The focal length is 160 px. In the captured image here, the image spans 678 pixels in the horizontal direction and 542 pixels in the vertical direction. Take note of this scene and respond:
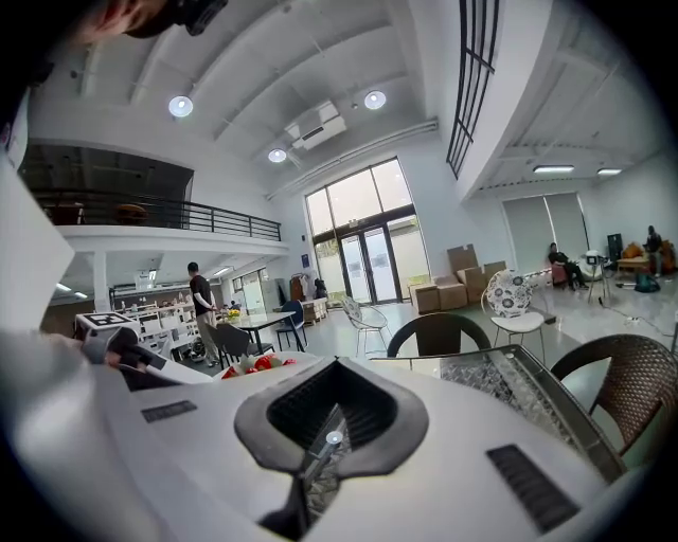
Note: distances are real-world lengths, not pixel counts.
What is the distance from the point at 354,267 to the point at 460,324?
146.91 inches

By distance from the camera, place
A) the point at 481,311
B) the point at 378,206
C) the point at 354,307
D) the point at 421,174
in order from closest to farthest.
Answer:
the point at 354,307 < the point at 481,311 < the point at 421,174 < the point at 378,206

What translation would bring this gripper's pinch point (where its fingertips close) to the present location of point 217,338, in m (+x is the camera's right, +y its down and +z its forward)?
(-1.269, 0.589, 1.266)

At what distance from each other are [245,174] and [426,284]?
18.538 ft

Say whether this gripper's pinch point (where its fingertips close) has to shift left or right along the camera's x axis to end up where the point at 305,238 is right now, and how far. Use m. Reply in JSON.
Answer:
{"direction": "left", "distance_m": 1.018}

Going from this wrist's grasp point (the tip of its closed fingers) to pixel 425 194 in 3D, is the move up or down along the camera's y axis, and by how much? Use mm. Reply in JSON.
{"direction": "up", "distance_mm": 1978}

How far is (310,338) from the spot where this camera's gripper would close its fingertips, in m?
2.856

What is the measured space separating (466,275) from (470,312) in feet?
2.388

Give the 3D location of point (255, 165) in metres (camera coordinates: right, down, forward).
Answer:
(-2.676, -3.541, 4.147)

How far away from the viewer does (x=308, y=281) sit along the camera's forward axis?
177.00 inches

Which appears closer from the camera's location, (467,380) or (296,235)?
(467,380)

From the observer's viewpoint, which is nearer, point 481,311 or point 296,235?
point 481,311

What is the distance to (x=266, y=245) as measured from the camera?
13.727 ft

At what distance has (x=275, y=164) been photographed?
431.2 centimetres

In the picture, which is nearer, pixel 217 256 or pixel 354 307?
pixel 354 307

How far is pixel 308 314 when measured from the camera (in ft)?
11.845

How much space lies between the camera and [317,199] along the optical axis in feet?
15.378

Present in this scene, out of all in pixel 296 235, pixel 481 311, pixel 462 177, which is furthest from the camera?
pixel 296 235

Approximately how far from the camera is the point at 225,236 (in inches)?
123.37

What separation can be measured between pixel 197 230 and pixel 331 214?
136.63 inches

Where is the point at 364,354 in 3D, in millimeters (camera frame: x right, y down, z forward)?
(298, 925, 1794)

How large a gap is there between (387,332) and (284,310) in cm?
159.9

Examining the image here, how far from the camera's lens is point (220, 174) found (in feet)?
10.592

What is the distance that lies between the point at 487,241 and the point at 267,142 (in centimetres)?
597.7

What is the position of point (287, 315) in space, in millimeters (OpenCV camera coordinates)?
(-552, 414, 1617)

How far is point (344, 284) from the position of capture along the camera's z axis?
14.829 ft

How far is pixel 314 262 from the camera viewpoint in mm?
4657
